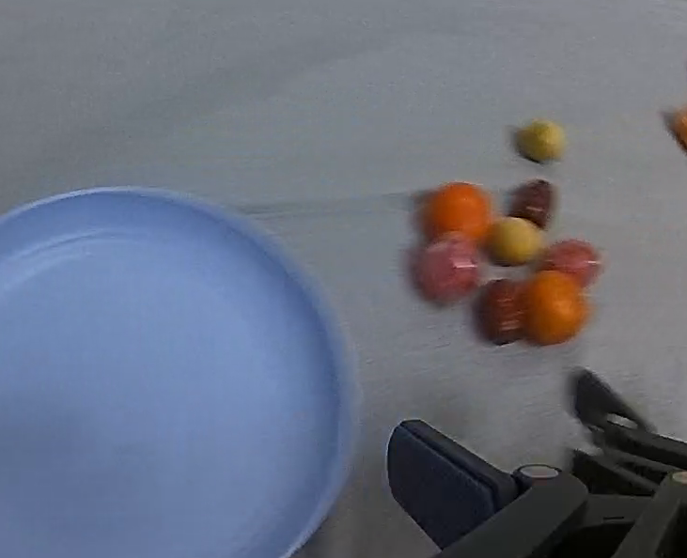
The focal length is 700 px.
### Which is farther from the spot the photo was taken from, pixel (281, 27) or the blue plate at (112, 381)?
pixel (281, 27)

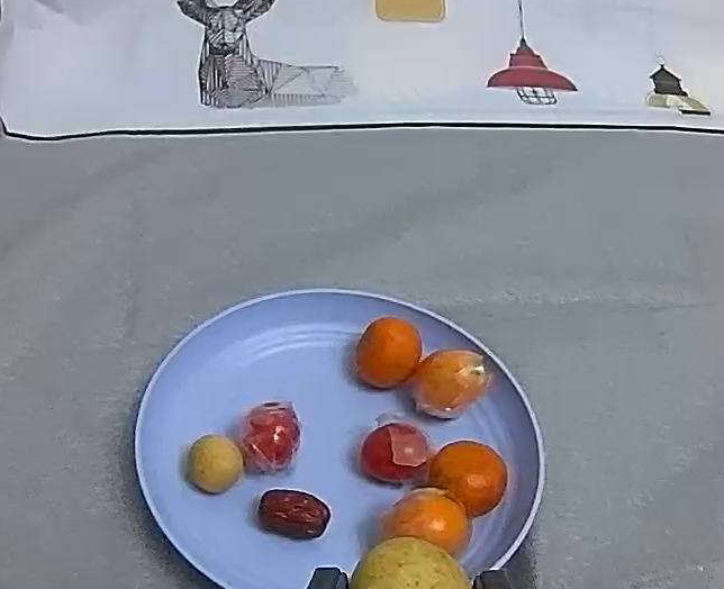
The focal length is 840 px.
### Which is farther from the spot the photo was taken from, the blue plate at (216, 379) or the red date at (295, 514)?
blue plate

